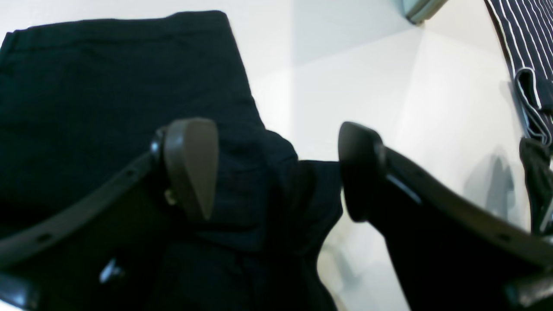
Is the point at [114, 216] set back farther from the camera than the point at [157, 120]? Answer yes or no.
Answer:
no
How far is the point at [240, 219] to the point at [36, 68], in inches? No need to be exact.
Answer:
7 inches
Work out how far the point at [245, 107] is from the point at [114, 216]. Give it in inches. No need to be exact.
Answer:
6 inches
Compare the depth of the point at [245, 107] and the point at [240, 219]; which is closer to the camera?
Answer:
the point at [240, 219]
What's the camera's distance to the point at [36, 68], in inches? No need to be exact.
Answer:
7 inches
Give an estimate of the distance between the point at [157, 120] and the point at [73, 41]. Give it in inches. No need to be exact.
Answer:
4 inches
